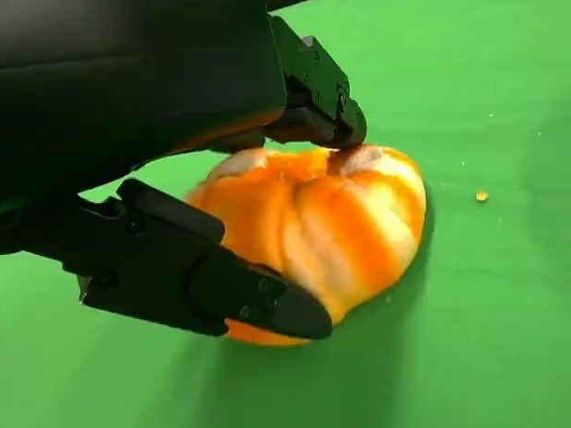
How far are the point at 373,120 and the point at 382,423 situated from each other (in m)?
0.164

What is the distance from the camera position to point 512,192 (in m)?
0.145

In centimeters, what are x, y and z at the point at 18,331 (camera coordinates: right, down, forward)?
(-15.8, 7.0, 21.6)

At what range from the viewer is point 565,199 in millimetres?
133

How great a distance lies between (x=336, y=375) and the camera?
124mm

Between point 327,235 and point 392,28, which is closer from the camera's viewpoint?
point 327,235

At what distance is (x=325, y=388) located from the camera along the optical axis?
12.2cm

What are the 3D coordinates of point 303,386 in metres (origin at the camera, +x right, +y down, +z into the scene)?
(0.006, 0.060, 0.125)

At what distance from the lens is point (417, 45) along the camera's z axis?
260 millimetres

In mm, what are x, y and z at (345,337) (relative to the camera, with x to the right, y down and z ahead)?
(22, 45, 132)

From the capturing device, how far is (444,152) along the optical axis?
6.92 inches

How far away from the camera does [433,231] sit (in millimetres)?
147

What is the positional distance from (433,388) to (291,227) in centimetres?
6.7

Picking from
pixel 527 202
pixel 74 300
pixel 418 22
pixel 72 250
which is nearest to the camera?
pixel 72 250

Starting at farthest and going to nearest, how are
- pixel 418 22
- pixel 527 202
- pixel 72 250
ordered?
pixel 418 22 → pixel 527 202 → pixel 72 250

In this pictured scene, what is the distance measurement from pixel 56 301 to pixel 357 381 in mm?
192

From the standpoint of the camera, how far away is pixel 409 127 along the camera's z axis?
20.0 cm

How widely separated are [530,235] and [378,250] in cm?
5.7

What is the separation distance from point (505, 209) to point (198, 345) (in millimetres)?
137

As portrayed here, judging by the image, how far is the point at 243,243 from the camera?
0.124 meters

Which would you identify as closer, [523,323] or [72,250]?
[72,250]

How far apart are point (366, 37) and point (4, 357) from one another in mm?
336
